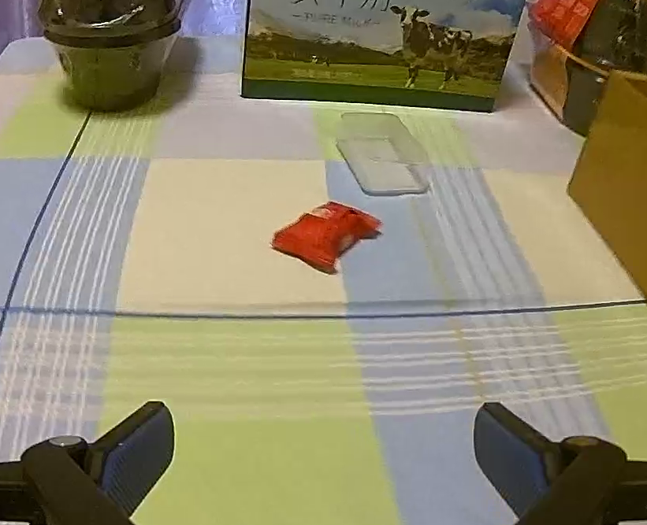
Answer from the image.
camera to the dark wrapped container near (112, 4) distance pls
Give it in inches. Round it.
Depth: 17 inches.
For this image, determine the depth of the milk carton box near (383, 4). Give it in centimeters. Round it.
Around 51 centimeters.
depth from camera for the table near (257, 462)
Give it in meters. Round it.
Roughly 0.28 meters from the viewpoint.
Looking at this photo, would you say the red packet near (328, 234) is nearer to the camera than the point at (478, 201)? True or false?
true
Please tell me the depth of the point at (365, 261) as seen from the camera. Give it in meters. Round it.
About 0.40 meters from the camera.
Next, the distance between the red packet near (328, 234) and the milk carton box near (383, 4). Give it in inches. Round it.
Close to 10 inches.
